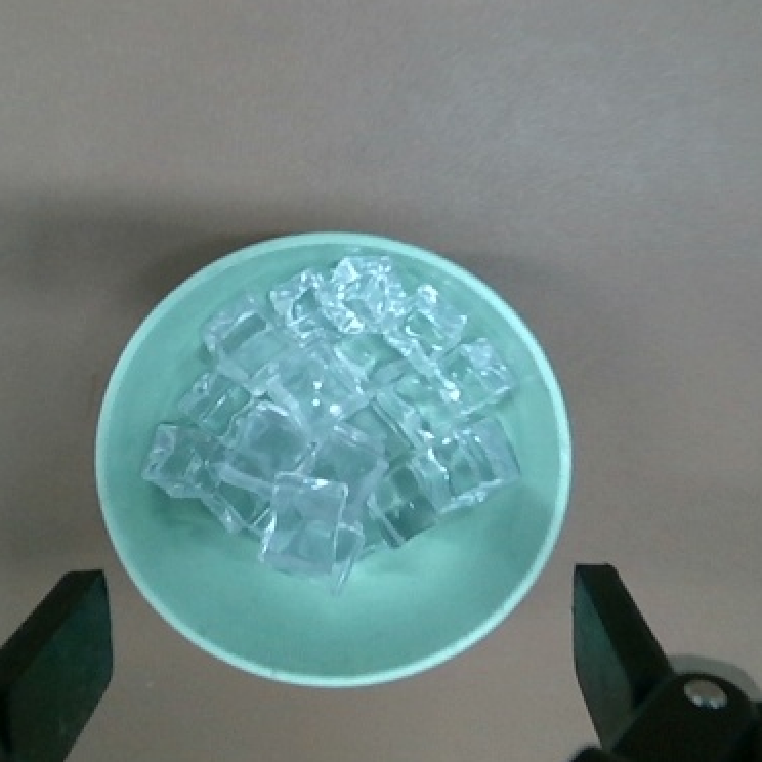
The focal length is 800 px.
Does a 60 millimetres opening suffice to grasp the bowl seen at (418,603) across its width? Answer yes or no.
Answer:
no
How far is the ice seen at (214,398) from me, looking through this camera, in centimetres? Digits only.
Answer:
25
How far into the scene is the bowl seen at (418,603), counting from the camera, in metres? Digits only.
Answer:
0.25
